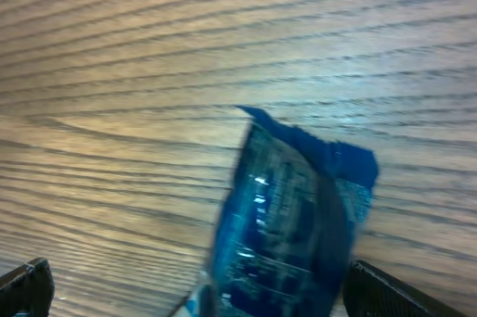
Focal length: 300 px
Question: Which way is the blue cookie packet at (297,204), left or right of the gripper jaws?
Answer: Right.

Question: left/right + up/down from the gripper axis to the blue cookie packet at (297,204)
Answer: 3.0 cm right, 2.3 cm up.

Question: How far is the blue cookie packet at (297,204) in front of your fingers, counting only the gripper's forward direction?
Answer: Approximately 0.6 cm.

